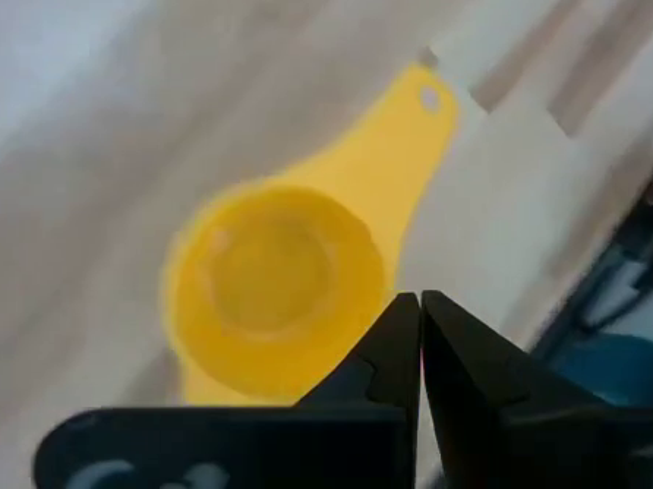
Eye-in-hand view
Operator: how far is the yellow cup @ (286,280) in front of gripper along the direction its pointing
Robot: About 0.084 m
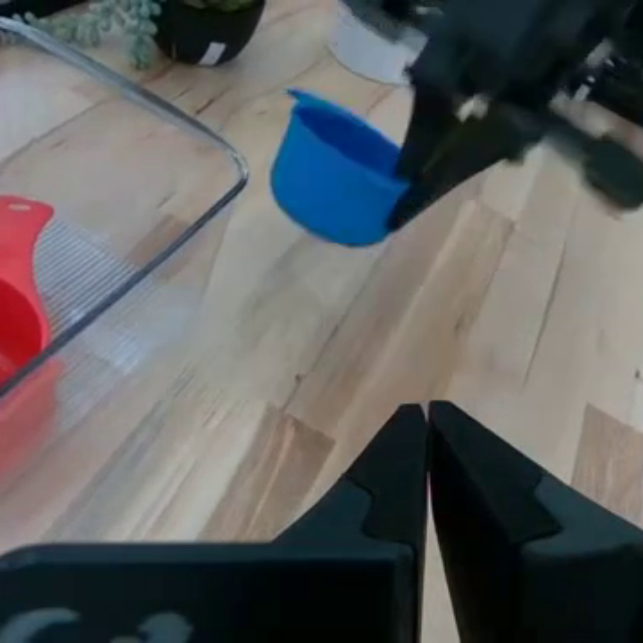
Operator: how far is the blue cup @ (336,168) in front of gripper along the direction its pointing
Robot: About 0.185 m
